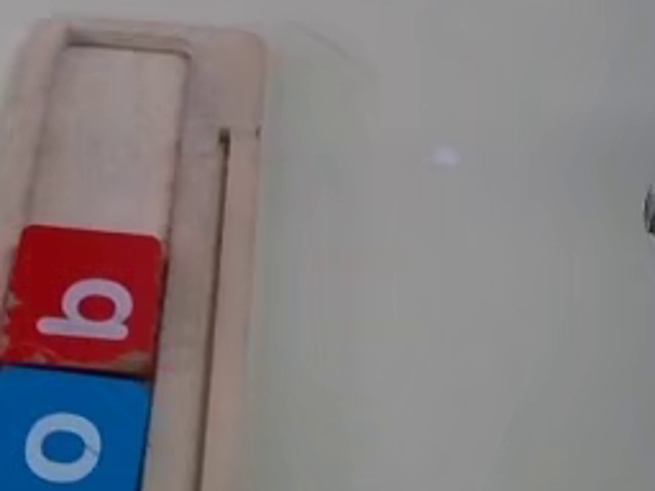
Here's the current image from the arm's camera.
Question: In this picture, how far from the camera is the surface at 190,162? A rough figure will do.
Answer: About 23 centimeters.

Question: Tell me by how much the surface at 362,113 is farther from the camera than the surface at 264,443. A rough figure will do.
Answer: About 4 centimeters.

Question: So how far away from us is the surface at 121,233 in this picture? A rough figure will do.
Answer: About 21 centimeters.

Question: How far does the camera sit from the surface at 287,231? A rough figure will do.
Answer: About 23 centimeters.

